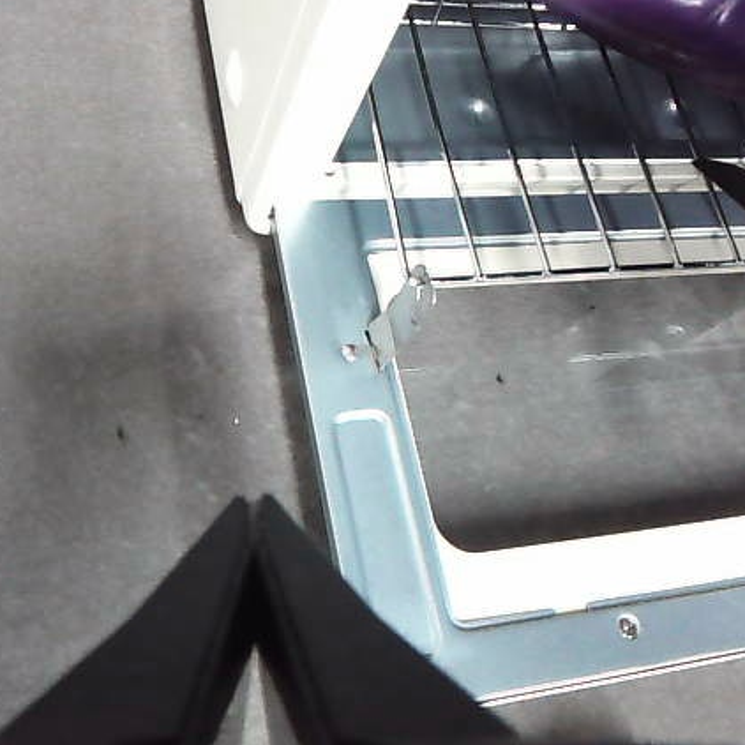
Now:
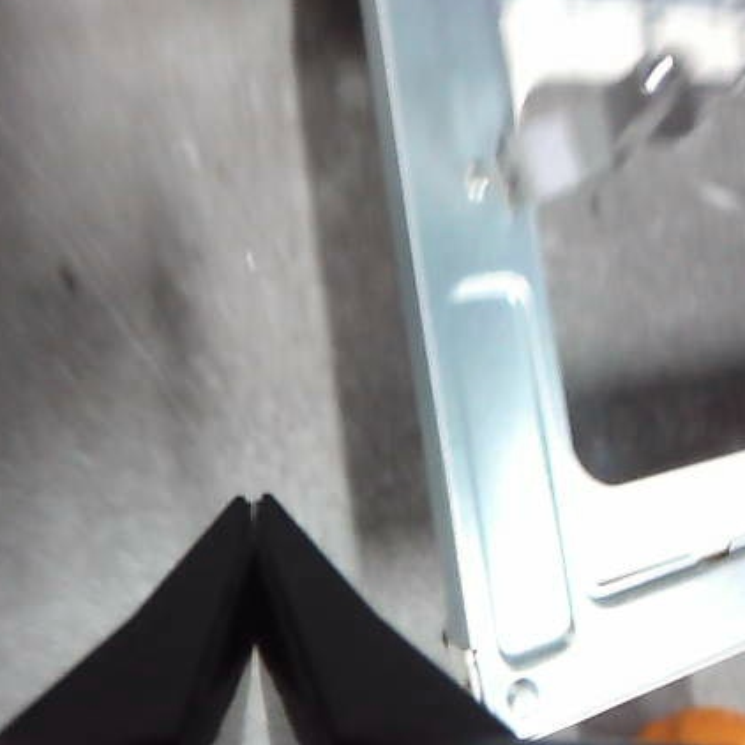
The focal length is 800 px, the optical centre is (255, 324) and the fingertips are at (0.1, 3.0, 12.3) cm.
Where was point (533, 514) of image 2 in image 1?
[403, 563]
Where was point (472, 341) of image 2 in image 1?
[351, 447]
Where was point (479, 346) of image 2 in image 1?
[356, 450]
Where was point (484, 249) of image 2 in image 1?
[358, 393]
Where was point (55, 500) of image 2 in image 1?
[108, 571]
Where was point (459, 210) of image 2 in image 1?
[340, 370]
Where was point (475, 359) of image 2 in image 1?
[354, 458]
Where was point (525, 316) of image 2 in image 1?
[389, 433]
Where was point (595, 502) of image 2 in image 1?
[457, 561]
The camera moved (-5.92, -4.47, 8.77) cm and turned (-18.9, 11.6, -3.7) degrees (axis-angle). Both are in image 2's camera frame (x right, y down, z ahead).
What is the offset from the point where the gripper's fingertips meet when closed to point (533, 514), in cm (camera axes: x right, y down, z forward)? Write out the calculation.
Same point in image 1: (403, 563)
Lens distortion: small
With the camera's turn undone = (403, 563) rotated by (18.9, -11.6, 3.7) degrees = (229, 294)
Disparity in x = 229 − 533 = -304 px
Pixels from centre = 229 − 255 = -26 px
Depth = (focal length × move right − pixels from centre × move ahead) / disparity = (800 × (-5.92) − (-26) × 8.77) / (-304) = (-4736 − (-228.02)) / (-304) = -4507.98 / (-304) = 14.8 cm
Right of the camera = (x − centre x) × depth / focal length = (533 − 255) × 14.8 / 800 = 5.1 cm
Down from the camera = (y − centre y) × depth / focal length = (514 − 324) × 14.8 / 800 = 3.5 cm
Offset = (right, down, depth) − fingertips = (5.1, 3.5, 14.8) − (0.1, 3.0, 12.3) = (5.0, 0.5, 2.5) cm
Would the fingertips close on that exact spot? no
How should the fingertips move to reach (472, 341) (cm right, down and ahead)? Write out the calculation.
Same point in image 1: (351, 447)
Lens distortion: small
With the camera's turn undone = (351, 447) rotated by (18.9, -11.6, 3.7) degrees = (188, 181)
Disparity in x = 188 − 472 = -284 px
Pixels from centre = 188 − 255 = -67 px
Depth = (focal length × move right − pixels from centre × move ahead) / disparity = (800 × (-5.92) − (-67) × 8.77) / (-284) = (-4736 − (-587.59)) / (-284) = -4148.41 / (-284) = 14.6 cm
Right of the camera = (x − centre x) × depth / focal length = (472 − 255) × 14.6 / 800 = 4.0 cm
Down from the camera = (y − centre y) × depth / focal length = (341 − 324) × 14.6 / 800 = 0.3 cm
Offset = (right, down, depth) − fingertips = (4.0, 0.3, 14.6) − (0.1, 3.0, 12.3) = (3.9, -2.7, 2.3) cm
Would the fingertips close on that exact spot? no
